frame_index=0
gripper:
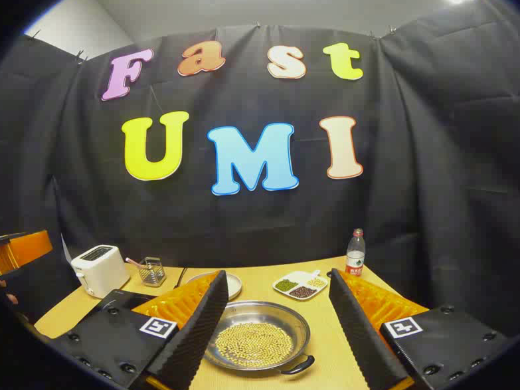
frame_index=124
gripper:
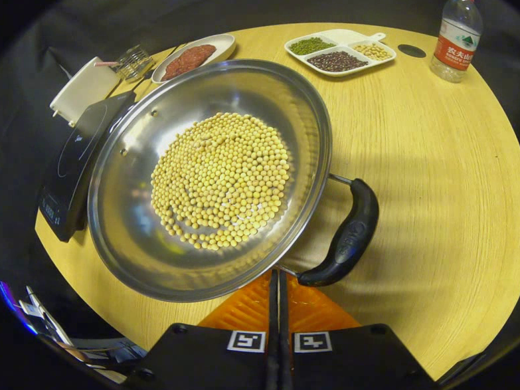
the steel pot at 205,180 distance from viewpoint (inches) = 8.6
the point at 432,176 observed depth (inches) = 6.4
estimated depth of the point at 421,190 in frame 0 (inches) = 28.8
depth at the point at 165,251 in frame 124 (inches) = 7.7
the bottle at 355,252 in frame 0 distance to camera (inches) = 24.7
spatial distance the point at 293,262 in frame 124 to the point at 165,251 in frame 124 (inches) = 5.0
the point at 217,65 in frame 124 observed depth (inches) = 8.0
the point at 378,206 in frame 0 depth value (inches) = 33.4
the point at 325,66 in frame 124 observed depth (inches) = 9.4
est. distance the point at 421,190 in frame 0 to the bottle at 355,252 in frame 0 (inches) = 18.2
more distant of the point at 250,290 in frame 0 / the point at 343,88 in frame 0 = point at 343,88 in frame 0
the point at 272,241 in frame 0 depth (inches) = 34.9
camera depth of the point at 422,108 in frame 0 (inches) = 26.5
